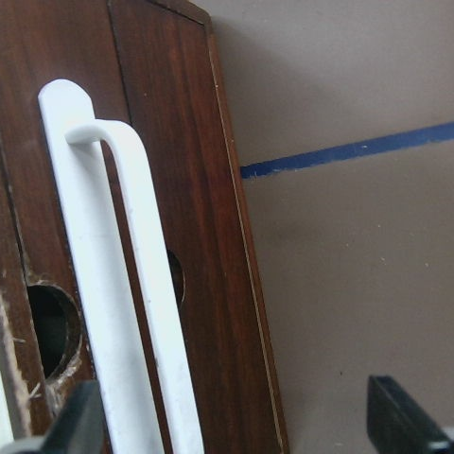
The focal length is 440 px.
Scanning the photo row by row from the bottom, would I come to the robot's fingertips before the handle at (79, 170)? yes
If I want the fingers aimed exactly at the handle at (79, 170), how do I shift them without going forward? left by 63 mm, up by 79 mm
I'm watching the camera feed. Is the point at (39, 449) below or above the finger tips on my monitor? below
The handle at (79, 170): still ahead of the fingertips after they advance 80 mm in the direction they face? no
